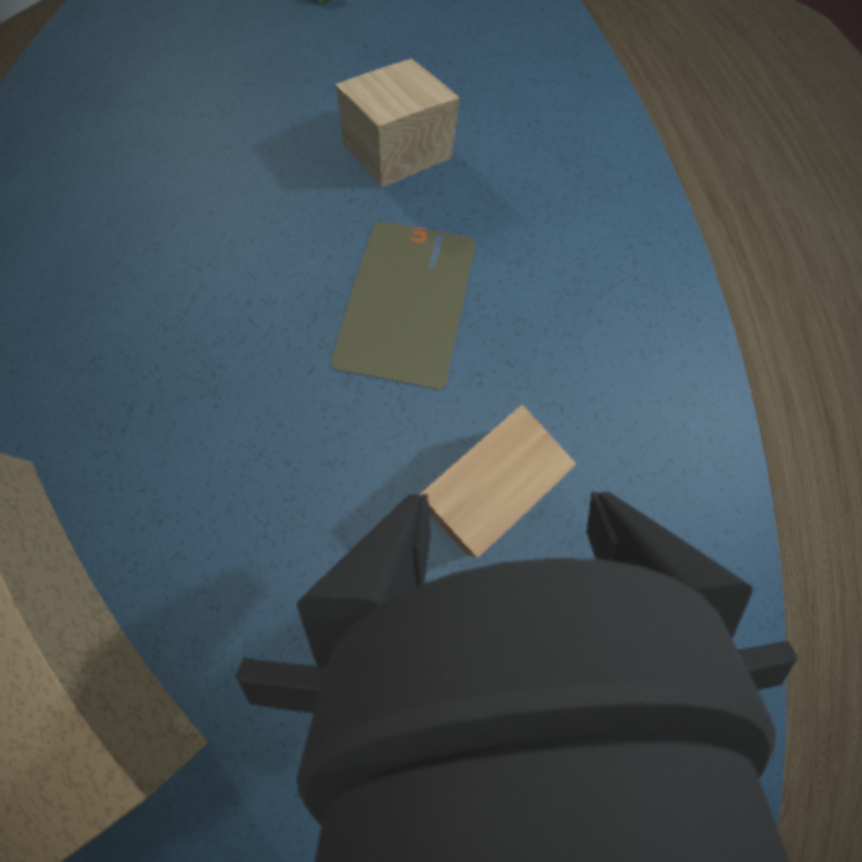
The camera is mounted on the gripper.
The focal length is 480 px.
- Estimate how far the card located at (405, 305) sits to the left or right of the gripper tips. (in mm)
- left: 43 mm
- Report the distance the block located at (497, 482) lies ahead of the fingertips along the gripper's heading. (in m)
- 0.033 m
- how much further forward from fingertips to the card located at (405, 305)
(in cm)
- 10.9 cm
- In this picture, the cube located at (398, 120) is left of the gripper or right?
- left
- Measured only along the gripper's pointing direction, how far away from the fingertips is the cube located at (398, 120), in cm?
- 12.2 cm
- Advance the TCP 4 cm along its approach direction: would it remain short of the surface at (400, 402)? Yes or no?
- yes
